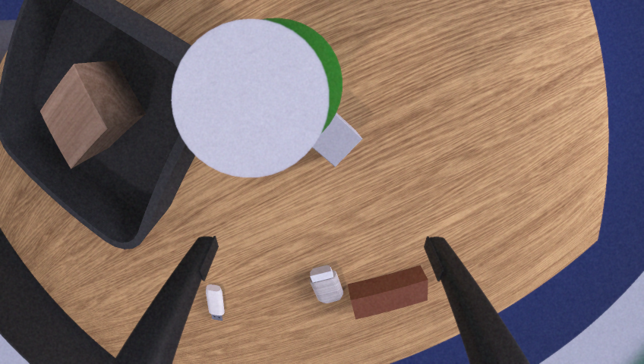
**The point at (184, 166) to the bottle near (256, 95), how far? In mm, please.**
158 millimeters

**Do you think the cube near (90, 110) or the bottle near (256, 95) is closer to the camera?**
the bottle

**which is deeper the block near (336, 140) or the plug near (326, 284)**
the plug

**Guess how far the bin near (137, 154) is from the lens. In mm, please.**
190 millimeters

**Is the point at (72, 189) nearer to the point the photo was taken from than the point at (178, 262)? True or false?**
true

